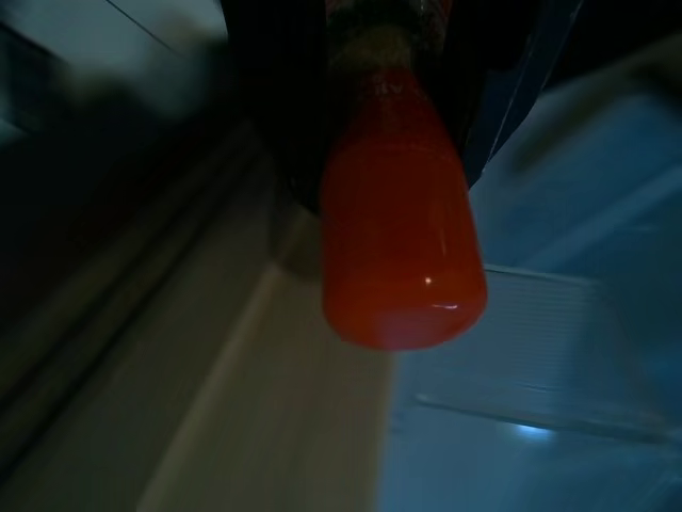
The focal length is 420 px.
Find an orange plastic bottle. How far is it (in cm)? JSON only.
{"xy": [401, 260], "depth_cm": 5.8}
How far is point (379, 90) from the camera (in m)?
0.070
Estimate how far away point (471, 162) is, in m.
0.077
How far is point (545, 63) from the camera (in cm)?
6.6
